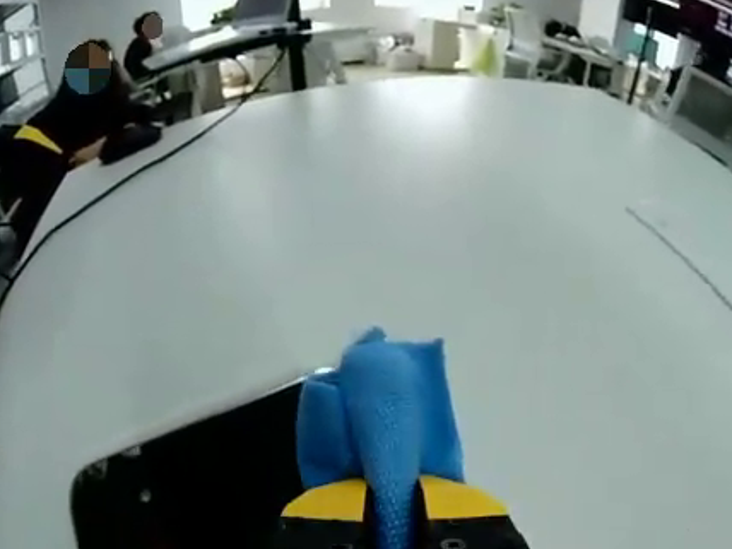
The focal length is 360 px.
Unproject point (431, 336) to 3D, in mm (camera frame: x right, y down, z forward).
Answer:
(33, 30, 175)

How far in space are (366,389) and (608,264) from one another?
0.203 metres

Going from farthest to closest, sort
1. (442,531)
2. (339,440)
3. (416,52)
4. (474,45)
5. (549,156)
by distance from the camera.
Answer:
(416,52)
(474,45)
(549,156)
(339,440)
(442,531)

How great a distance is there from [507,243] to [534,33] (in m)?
3.587

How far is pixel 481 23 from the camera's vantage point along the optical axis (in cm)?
317.0

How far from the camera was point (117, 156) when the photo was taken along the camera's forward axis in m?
0.392

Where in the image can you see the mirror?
(177, 508)

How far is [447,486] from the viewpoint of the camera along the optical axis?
0.087 m

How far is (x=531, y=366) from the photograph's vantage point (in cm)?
16.0

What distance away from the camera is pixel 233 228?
24.8 cm

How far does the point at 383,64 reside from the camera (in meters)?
4.080

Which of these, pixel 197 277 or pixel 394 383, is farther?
pixel 197 277

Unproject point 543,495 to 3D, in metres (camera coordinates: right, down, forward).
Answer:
(0.072, 0.088, 0.114)

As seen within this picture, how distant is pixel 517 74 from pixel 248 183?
3.558m

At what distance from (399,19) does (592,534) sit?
16.621 feet

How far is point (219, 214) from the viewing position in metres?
0.263

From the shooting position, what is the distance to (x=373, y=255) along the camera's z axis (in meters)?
0.221

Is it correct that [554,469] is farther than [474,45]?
No
